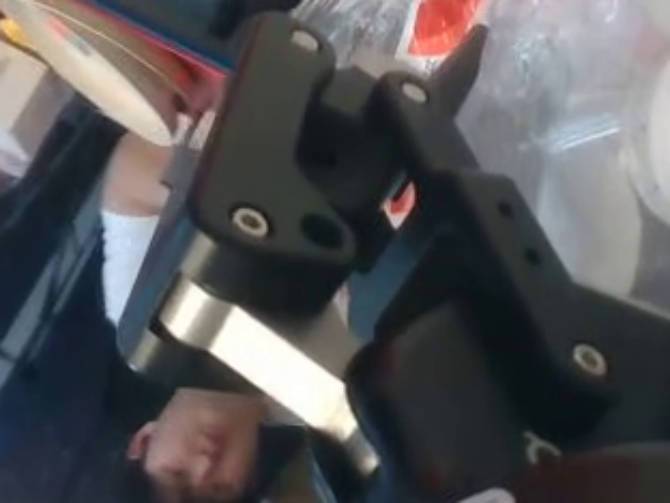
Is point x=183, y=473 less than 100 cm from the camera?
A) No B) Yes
A
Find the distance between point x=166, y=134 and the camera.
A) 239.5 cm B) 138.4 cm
B
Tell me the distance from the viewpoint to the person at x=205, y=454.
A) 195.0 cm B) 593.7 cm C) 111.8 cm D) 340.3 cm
A
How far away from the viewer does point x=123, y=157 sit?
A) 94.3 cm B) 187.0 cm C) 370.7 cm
B
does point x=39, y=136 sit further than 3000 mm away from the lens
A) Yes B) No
B
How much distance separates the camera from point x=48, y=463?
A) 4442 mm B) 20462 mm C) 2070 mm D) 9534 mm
A
